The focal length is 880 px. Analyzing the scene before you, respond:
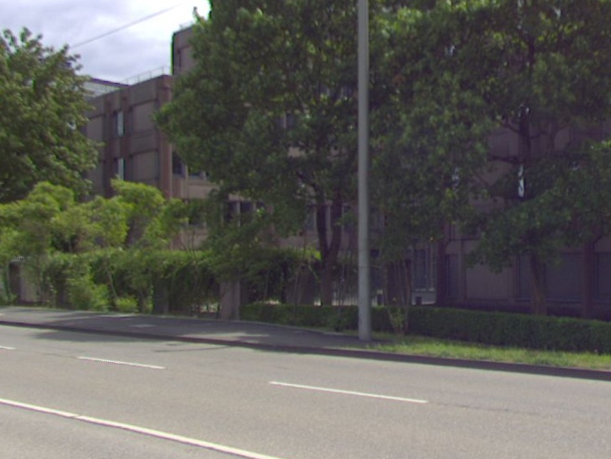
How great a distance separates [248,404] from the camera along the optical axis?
10537mm

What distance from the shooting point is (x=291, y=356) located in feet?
57.9

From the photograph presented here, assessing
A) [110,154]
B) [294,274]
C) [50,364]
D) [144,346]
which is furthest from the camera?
[110,154]

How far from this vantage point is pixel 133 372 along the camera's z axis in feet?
49.1

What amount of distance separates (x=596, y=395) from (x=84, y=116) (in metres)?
47.2

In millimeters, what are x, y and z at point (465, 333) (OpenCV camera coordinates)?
(4095, 2597, 22231)

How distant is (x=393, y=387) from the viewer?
39.5 feet

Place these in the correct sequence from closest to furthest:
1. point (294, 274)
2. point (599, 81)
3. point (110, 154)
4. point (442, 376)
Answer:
point (442, 376), point (599, 81), point (294, 274), point (110, 154)

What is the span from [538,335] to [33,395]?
12.2 metres

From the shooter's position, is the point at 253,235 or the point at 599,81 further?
the point at 253,235

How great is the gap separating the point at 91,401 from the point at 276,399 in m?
2.23

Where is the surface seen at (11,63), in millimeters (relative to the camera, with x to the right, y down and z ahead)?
(-15899, -8888, 53095)

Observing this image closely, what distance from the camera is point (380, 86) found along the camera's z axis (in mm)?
24171

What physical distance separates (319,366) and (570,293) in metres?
17.7

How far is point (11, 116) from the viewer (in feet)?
163

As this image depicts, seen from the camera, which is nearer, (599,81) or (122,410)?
(122,410)

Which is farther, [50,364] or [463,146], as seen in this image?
[463,146]

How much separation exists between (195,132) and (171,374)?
492 inches

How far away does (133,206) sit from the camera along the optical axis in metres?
31.4

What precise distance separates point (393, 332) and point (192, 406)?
14.6m

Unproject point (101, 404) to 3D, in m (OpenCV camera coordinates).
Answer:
(-2.34, 2.01, 10.93)

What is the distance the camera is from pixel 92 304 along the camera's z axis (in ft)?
111

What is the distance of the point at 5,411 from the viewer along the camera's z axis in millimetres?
10277
